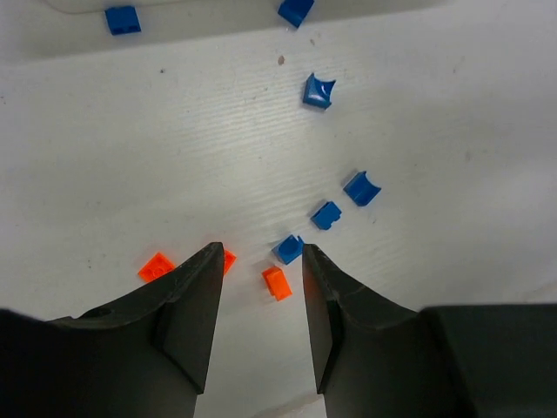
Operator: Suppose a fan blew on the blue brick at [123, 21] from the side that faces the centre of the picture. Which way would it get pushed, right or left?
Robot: left
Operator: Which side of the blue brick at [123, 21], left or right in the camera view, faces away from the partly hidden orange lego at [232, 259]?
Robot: left
